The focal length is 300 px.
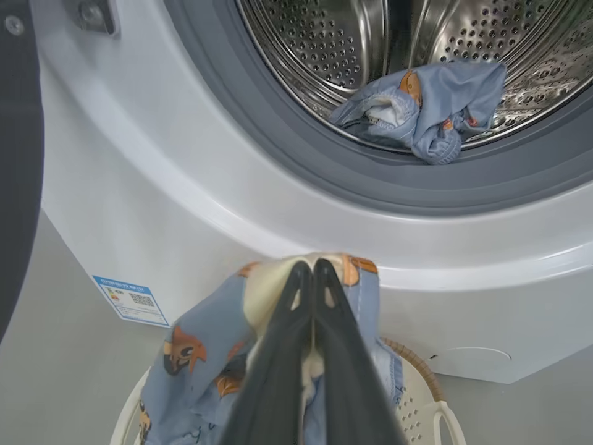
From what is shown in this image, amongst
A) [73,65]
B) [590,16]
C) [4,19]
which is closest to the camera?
[4,19]

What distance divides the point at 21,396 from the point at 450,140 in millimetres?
541

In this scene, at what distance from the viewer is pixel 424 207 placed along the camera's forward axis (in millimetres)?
220

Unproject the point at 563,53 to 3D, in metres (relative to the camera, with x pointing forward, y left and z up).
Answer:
(0.351, -0.352, 0.223)

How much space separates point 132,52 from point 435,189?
206mm

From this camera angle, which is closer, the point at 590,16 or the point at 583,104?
the point at 583,104

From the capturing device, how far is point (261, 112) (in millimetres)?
184

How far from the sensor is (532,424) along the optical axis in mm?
376

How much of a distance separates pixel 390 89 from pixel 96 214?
26.5cm

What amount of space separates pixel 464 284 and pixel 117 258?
1.064 feet

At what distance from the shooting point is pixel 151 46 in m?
0.16

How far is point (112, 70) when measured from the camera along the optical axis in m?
0.18

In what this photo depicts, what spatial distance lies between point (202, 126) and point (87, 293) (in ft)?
1.29

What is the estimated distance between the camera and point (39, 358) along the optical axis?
39.3 centimetres

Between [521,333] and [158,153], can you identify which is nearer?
[158,153]

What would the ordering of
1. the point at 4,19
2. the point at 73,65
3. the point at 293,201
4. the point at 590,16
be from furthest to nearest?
1. the point at 590,16
2. the point at 293,201
3. the point at 73,65
4. the point at 4,19

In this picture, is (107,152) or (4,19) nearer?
(4,19)

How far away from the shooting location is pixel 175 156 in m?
0.21

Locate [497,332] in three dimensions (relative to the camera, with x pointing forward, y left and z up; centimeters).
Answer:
(30.2, -21.3, -11.8)

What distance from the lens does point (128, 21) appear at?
156mm

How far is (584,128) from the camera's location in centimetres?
18.0

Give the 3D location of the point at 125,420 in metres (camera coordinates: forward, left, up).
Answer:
(0.237, 0.131, -0.152)

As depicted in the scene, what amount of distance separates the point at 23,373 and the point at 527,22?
0.80m
